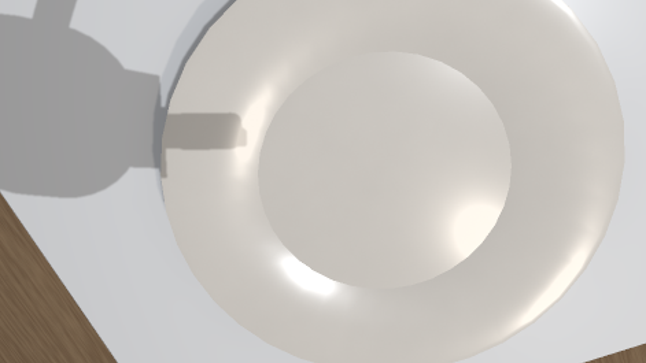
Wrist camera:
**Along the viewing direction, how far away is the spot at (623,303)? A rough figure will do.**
Maybe 30 cm.

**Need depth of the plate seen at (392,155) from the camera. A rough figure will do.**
That's 27 cm.

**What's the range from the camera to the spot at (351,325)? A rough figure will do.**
Close to 29 cm.

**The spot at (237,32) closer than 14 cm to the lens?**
no

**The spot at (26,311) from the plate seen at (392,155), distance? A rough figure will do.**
The distance is about 118 cm.

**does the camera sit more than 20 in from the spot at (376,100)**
no

